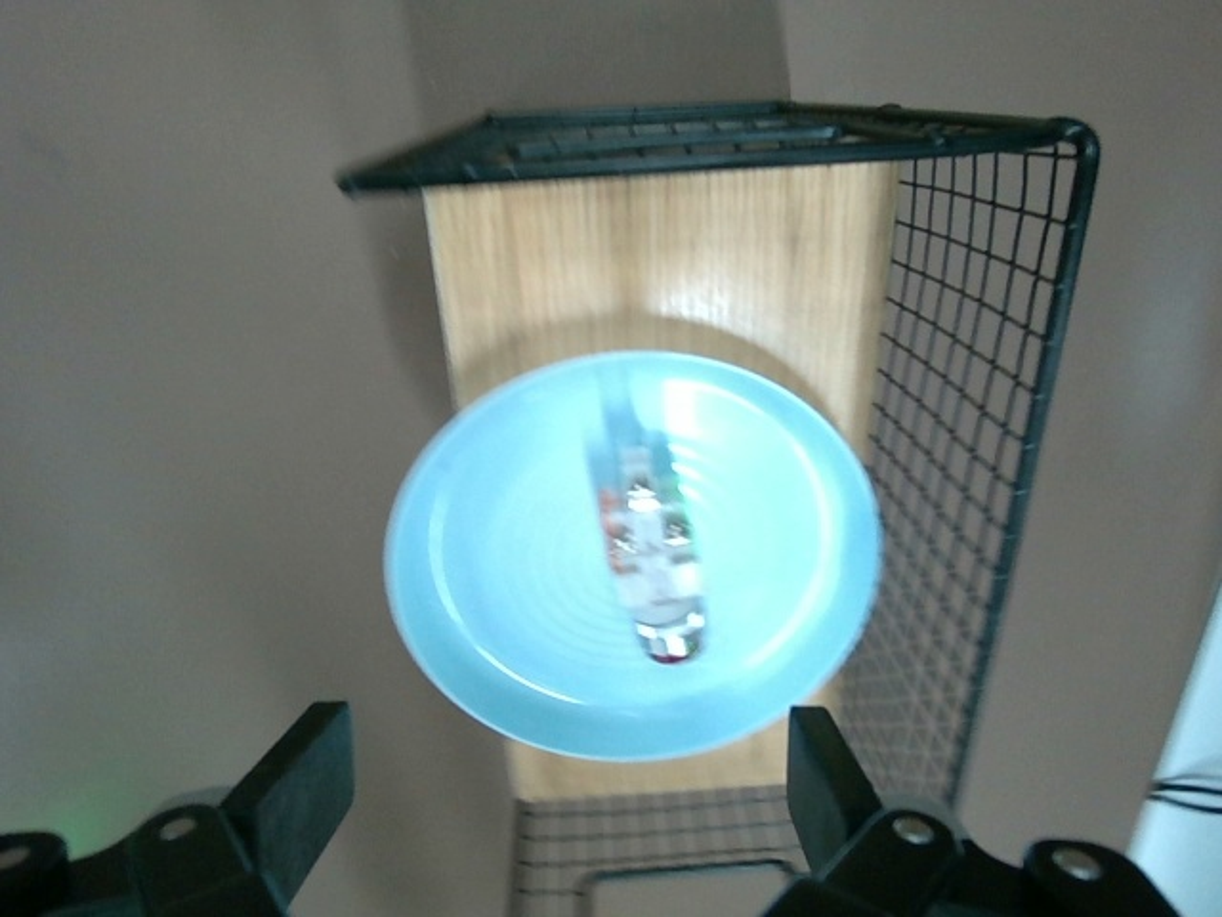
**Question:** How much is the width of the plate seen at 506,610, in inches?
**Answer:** About 7.3 in

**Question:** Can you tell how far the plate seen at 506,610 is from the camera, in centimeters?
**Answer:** About 30.6 cm

